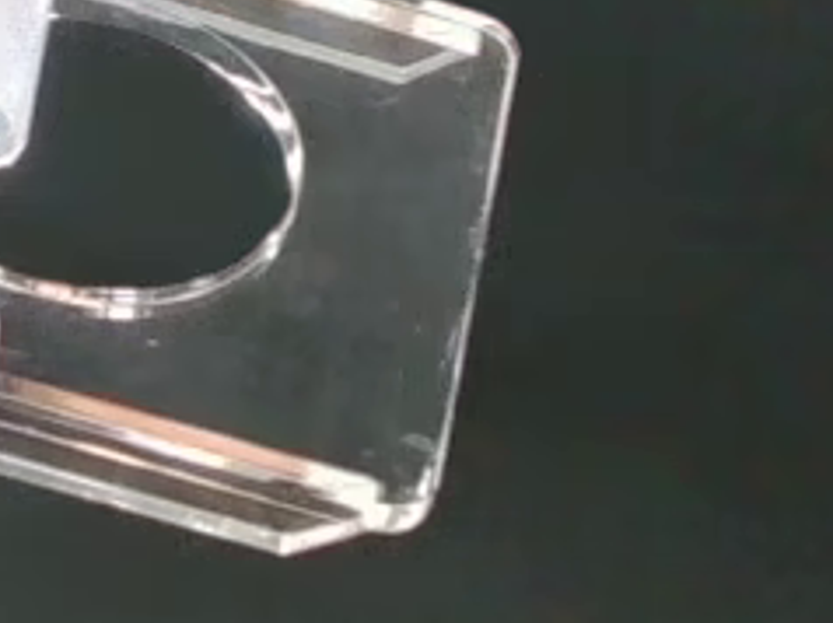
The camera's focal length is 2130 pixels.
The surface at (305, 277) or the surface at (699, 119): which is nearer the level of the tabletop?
The surface at (699, 119).
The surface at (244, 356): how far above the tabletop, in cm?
18.6 cm.
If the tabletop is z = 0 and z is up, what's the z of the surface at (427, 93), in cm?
18.6 cm.
